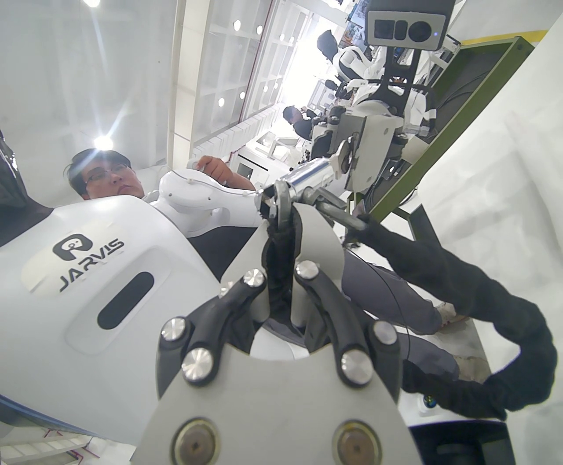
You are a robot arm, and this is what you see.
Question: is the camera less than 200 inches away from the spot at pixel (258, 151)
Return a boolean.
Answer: False

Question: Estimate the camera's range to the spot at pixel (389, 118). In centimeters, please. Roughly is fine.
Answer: Roughly 19 centimeters from the viewpoint.

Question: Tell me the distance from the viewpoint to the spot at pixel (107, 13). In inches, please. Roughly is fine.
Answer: Its depth is about 96 inches.

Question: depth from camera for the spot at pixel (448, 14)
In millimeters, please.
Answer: The camera is 138 millimeters from the spot at pixel (448, 14).

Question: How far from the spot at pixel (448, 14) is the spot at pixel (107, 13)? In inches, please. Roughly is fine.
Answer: Looks like 168 inches.

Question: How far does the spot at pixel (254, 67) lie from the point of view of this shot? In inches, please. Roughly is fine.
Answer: 221 inches or so.

